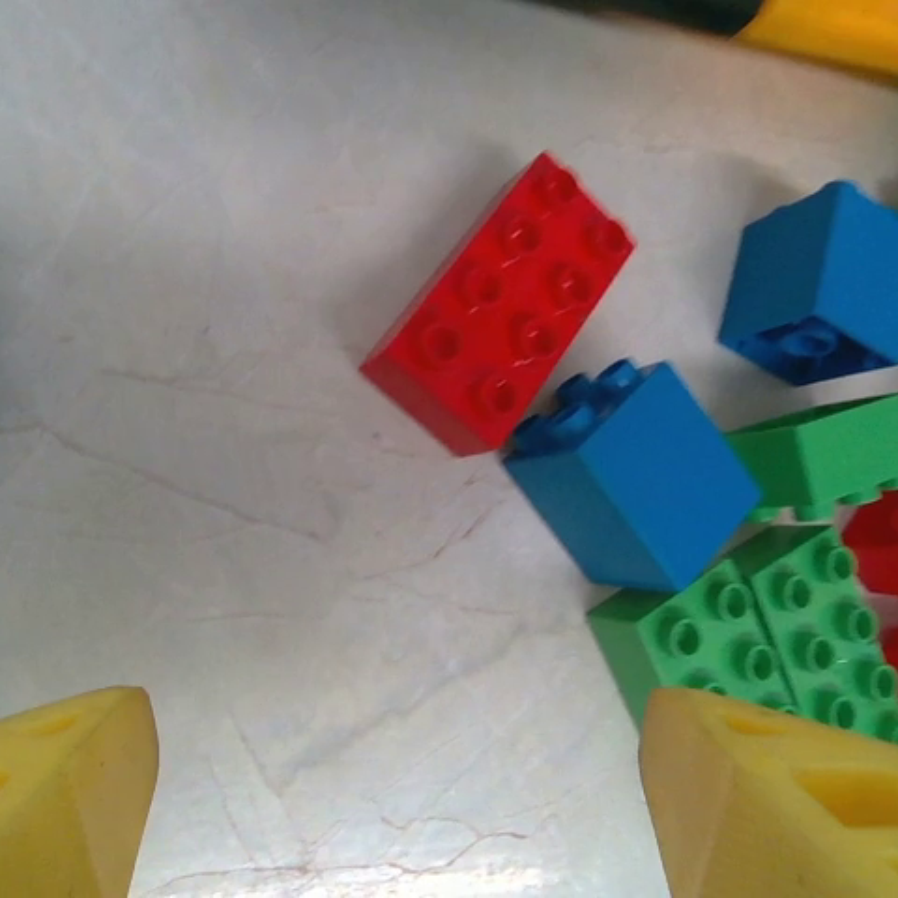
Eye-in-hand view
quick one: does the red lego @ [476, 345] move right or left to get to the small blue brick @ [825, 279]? Right.
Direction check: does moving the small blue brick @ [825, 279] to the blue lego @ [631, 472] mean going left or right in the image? Left.
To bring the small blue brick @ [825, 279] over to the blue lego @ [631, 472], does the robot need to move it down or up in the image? Down.
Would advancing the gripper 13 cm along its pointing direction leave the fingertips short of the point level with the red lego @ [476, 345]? No.
